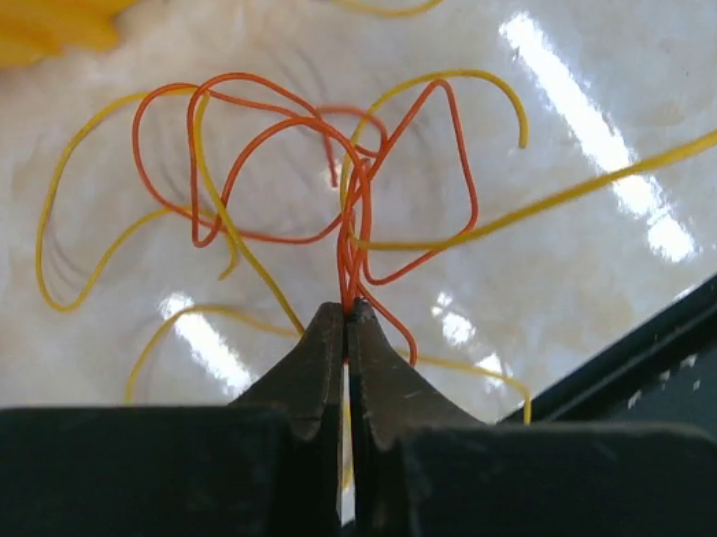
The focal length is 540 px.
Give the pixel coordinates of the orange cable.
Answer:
[351, 240]

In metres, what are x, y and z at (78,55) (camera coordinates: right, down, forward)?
(-0.099, -0.075, 0.182)

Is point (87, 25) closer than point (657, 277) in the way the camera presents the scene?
Yes

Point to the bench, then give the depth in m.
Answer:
[666,0], 0.172 m

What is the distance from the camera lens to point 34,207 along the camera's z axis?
193mm

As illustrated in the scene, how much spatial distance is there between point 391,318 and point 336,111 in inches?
2.98

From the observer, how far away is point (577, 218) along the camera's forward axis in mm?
186

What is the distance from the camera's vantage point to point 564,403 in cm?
20.0

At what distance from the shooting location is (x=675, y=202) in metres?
0.184

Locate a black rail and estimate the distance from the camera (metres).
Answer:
(708,356), 0.192 metres

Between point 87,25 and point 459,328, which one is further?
point 459,328

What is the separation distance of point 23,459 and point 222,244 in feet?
0.540

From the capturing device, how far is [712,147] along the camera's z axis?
18.0cm

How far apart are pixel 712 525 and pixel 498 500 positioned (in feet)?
0.038

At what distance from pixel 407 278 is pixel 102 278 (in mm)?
114

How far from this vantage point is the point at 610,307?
0.192 m

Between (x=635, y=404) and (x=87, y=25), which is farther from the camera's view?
(x=635, y=404)

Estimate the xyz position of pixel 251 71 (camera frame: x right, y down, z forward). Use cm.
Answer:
(-3.7, -6.8, 18.1)

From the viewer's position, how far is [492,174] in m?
0.185

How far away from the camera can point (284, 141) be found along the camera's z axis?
0.608ft
